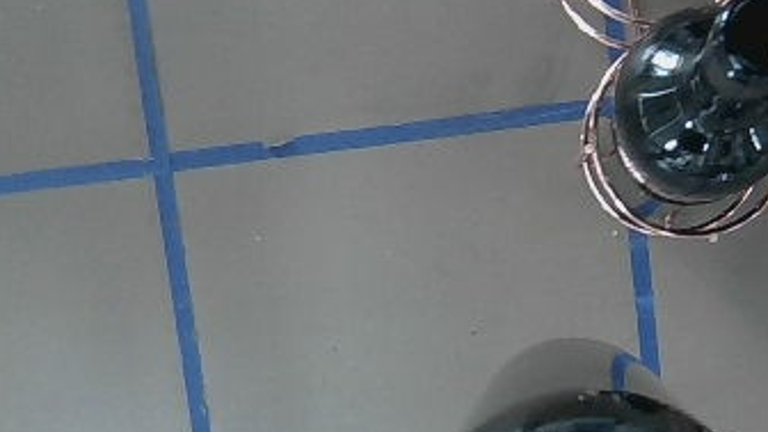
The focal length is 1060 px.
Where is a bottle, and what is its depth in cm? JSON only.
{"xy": [698, 154], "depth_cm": 38.2}
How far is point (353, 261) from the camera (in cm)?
55.9
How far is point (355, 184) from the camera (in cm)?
55.4
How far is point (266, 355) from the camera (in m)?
0.564
